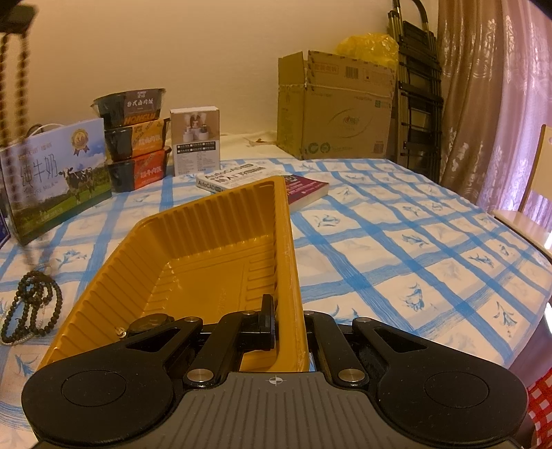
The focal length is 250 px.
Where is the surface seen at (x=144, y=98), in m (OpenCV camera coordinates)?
(-0.321, -0.341, 0.501)

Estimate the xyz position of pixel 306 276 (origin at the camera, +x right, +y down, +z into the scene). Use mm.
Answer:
(38, 47, 318)

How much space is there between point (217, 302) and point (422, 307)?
0.24m

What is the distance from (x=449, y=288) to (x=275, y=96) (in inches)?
47.46

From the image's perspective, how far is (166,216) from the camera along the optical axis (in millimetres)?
313

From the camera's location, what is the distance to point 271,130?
4.082ft

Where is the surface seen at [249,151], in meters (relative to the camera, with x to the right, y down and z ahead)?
(-0.100, -0.331, 0.941)

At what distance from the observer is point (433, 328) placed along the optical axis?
239 mm

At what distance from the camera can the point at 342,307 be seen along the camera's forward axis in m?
0.27

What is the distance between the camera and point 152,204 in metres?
0.49

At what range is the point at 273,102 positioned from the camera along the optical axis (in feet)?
3.89

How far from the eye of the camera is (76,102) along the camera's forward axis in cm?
81.8

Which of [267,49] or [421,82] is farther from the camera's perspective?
[421,82]

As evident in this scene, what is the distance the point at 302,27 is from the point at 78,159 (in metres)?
1.24

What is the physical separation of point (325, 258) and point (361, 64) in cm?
78.7

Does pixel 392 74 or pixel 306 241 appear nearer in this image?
pixel 306 241

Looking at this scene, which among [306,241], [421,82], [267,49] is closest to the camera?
[306,241]

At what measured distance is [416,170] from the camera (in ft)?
4.94

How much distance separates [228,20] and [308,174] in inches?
37.68

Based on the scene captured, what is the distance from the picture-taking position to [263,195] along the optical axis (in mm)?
294

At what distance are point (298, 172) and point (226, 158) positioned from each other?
11.05 inches

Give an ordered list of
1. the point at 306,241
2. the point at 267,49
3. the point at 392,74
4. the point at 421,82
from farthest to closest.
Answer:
the point at 421,82 → the point at 267,49 → the point at 392,74 → the point at 306,241

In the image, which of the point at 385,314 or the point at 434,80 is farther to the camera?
the point at 434,80
